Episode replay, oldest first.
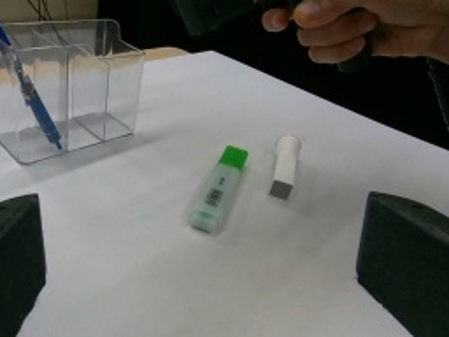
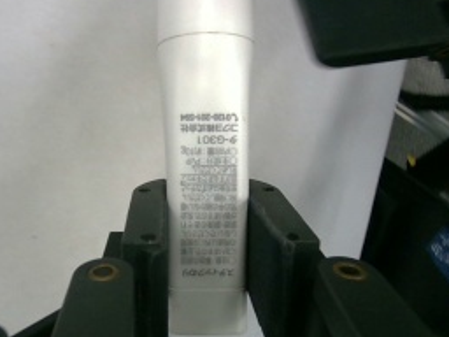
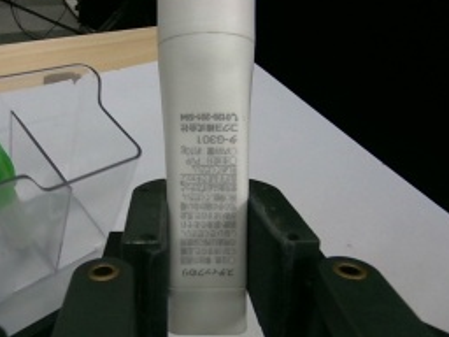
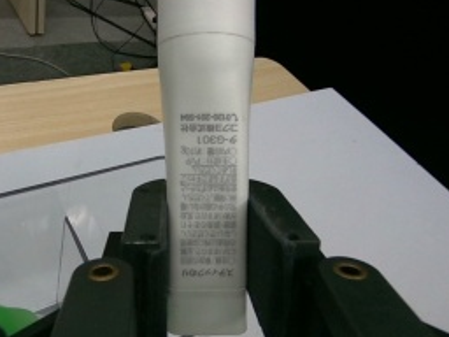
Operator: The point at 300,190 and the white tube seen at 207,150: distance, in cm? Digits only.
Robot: 25.2
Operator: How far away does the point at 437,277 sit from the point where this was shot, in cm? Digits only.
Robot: 31.1
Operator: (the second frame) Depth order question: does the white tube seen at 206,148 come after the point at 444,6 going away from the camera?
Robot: no
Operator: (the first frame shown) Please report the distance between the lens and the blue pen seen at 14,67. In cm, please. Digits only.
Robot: 26.3
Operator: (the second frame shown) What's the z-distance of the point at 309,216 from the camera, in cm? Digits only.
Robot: 20.1
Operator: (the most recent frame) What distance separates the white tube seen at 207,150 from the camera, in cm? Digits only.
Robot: 8.2
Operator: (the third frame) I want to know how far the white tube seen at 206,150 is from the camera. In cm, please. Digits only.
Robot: 8.1
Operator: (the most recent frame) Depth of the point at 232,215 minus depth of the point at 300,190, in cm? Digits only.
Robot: -23.9
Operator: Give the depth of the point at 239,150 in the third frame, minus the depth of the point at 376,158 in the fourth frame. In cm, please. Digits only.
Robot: -31.4
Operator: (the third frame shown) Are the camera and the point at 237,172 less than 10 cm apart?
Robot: yes
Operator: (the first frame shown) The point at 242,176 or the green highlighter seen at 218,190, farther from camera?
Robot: point at 242,176
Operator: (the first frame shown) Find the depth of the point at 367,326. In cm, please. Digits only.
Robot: 25.8
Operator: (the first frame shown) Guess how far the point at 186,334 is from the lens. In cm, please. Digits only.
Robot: 21.6
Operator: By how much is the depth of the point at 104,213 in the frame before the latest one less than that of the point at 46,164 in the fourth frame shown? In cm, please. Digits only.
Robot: 3.9
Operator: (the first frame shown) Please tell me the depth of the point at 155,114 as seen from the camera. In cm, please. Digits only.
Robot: 44.8
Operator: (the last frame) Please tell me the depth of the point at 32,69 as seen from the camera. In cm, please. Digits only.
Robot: 131.5
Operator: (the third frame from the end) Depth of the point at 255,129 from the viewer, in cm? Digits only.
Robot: 20.6
